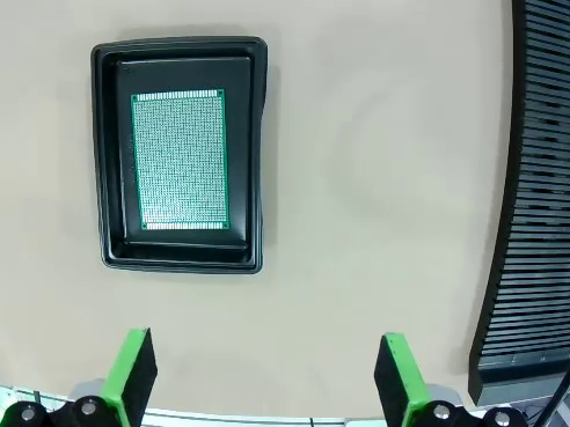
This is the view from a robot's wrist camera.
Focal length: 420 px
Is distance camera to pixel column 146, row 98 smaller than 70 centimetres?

Yes

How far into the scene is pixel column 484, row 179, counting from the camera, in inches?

Around 13.8 inches.

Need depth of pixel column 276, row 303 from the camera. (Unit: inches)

Estimated at 15.0 inches.

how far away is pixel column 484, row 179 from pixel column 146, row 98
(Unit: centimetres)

It comes to 30.7 centimetres.

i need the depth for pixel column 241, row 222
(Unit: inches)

Roughly 14.0 inches.

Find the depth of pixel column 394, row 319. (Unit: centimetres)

Maybe 38.9 centimetres.

